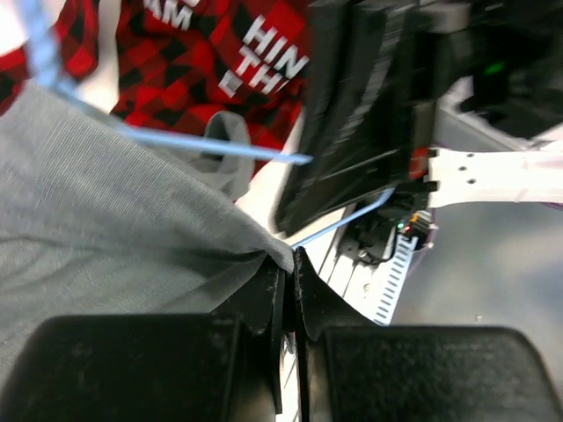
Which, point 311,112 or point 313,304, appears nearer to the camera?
point 313,304

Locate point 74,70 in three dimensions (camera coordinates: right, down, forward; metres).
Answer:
(-0.320, -0.213, 0.514)

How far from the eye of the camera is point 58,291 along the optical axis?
150mm

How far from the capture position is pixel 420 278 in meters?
0.554

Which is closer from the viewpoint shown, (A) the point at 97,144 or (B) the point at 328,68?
(A) the point at 97,144

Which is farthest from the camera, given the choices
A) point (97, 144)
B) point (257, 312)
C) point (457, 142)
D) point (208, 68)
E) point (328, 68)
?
point (457, 142)

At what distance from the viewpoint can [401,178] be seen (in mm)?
207

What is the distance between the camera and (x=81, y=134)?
0.116 m

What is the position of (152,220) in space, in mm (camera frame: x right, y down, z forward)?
(-51, 3, 132)

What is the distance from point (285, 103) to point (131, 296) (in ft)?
1.469

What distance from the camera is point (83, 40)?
0.517 m

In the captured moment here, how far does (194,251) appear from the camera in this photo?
14.4cm

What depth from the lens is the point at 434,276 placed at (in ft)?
1.836

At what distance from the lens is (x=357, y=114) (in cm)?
17.2

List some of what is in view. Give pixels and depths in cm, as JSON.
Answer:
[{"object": "shirt", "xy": [131, 229], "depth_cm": 13.7}]

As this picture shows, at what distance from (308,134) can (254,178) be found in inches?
14.33

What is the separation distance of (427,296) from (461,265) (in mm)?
88

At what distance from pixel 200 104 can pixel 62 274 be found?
431mm
